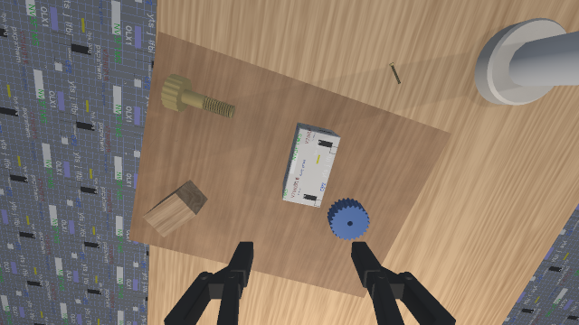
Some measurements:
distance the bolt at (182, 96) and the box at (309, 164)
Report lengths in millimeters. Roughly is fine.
About 158 millimetres.

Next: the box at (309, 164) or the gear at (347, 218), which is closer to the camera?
The box.

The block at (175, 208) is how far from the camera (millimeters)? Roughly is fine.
About 267 millimetres.

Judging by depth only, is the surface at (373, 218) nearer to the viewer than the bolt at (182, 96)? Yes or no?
No.

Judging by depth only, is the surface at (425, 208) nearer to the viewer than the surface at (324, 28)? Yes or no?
No.

